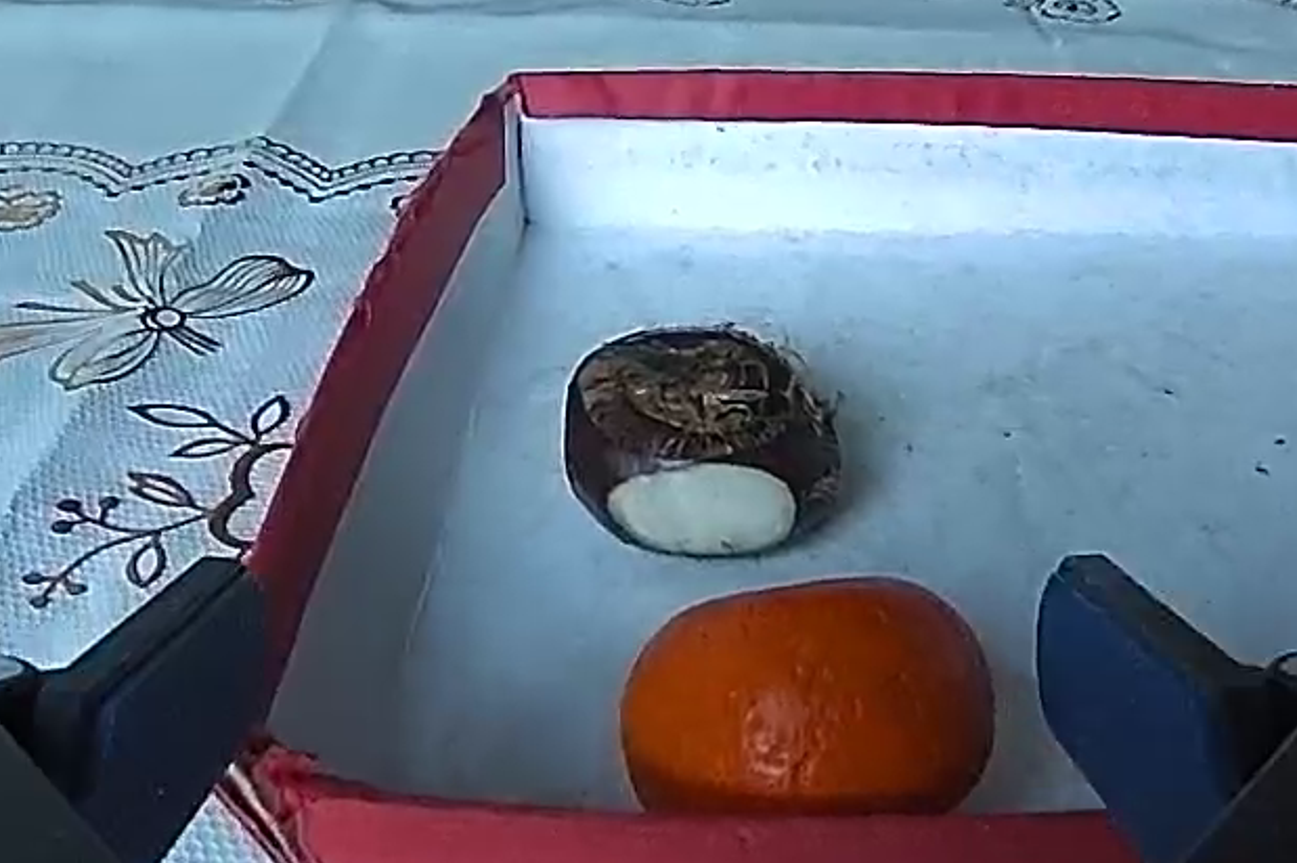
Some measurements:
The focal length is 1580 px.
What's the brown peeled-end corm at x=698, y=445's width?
I'd estimate 4.1 cm.
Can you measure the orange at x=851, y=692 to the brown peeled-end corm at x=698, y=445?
They're about 6.9 cm apart.
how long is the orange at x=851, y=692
Maybe 4.2 cm.
